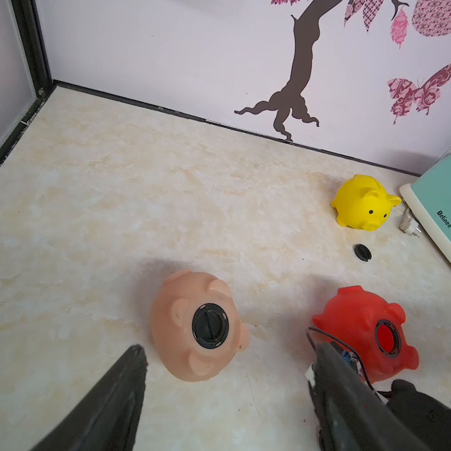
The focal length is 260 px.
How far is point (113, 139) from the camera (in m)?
0.537
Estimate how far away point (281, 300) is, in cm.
43.6
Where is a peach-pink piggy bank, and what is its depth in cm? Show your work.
Position in the image: (174, 311)
Edge pixels: (154, 343), (235, 306)
Size in the image = sqrt((235 - 154)**2 + (343 - 306)**2) = 89 px
Physical size ~ 9.8 cm
Distance = focal length * physical size / size in the image = 260 * 9.8 / 89 = 28.6 cm
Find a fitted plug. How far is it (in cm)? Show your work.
Position in the image: (210, 326)
Edge pixels: (192, 326), (229, 326)
Size in the image = 229 - 192 = 37 px
Physical size ~ 4.3 cm
Distance = focal length * physical size / size in the image = 260 * 4.3 / 37 = 30.2 cm
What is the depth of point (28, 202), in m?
0.403
